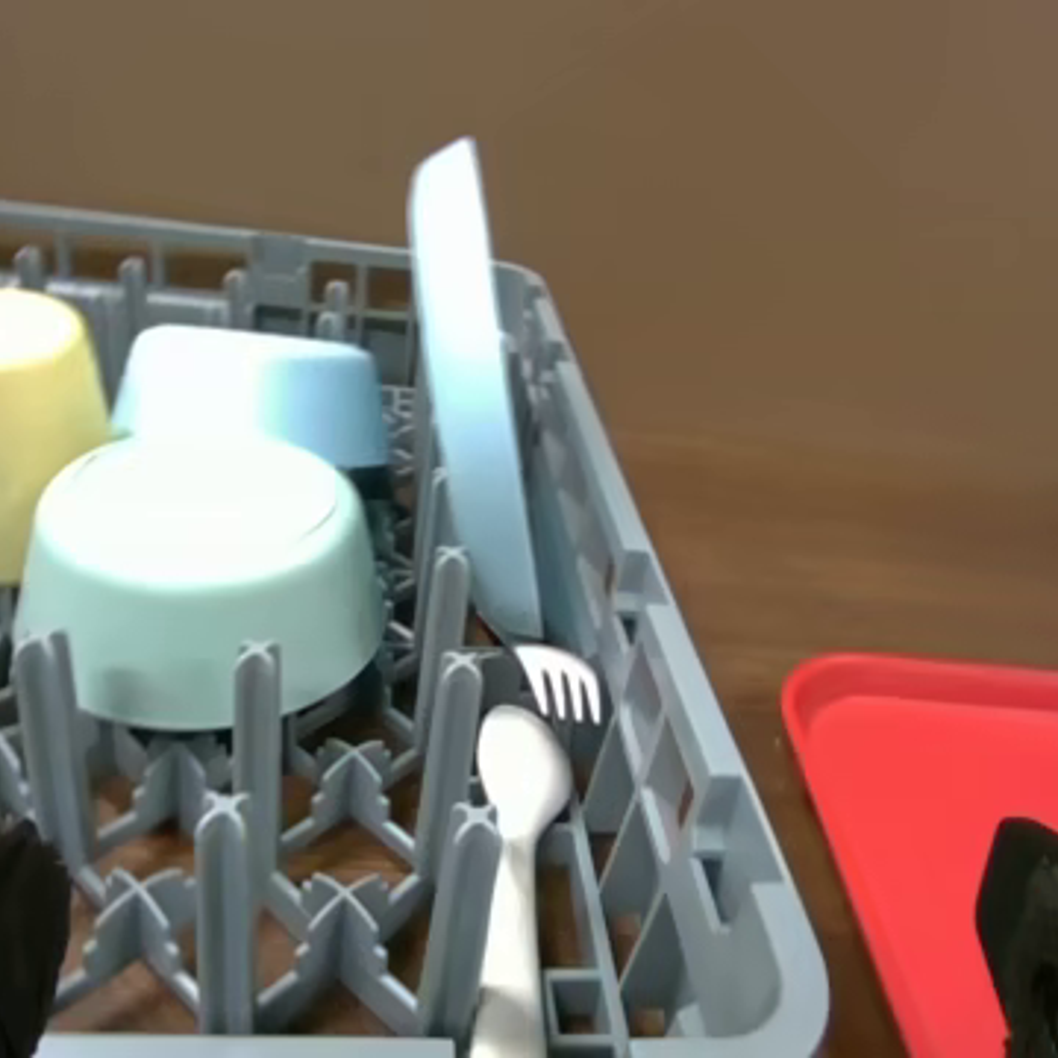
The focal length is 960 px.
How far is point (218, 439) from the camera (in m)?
0.32
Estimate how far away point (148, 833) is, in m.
0.28
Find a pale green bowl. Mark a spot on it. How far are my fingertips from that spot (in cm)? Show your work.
Where the fingertips would meet: at (516, 868), depth ≈ 9.5 cm
Pale green bowl: at (201, 553), depth ≈ 26.9 cm
Forward = object depth − fingertip depth = 26.9 − 9.5 = 17.4 cm
Right of the fingertips ≈ -9.0 cm
Down from the fingertips ≈ -2.7 cm
Total distance = √(forward² + right² + down²) = √(17.4² + (-9.0)² + (-2.7)²) = 19.8 cm
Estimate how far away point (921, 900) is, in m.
0.32
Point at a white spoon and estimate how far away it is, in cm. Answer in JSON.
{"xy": [518, 750], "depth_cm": 29.9}
